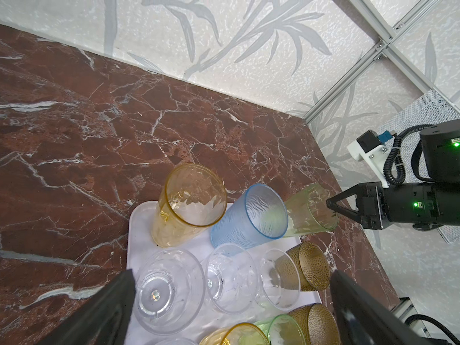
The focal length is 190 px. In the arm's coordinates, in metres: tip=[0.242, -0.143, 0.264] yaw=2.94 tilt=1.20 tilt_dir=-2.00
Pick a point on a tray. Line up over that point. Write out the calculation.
Tray: pixel (211, 320)
Going straight down, the gripper lands at: (137, 317)
Error right in the image ≈ 0.111 m
Error up in the image ≈ -0.001 m
Image right, in the arm's axes = (cos(yaw), sin(yaw)) = (cos(2.94), sin(2.94)) = (-0.980, 0.200)
Image up, in the arm's axes = (-sin(yaw), cos(yaw)) = (-0.200, -0.980)
Move = error right × image right + error up × image up = 0.111 × (-0.980, 0.200) + (-0.001) × (-0.200, -0.980) = (-0.109, 0.023) m
Target = tip + move = (0.242, -0.143) + (-0.109, 0.023) = (0.133, -0.120) m
Distance to move = √((-0.109)² + 0.023²) = 0.111 m
Lined up before moving (within 0.02 m)? 0.111 ≥ 0.02, so no
